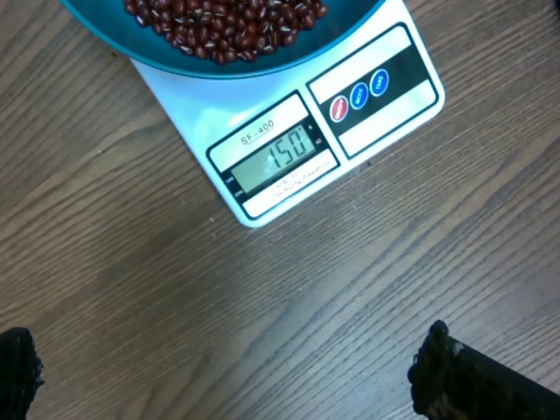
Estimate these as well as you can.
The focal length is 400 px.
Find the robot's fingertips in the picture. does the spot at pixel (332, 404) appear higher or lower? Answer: In the picture, the spot at pixel (332, 404) appears lower than the robot's fingertips.
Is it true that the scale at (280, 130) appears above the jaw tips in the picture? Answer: Yes.
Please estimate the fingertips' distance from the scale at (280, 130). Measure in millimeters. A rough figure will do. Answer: The scale is located 176 millimeters from the end effector's fingertips.
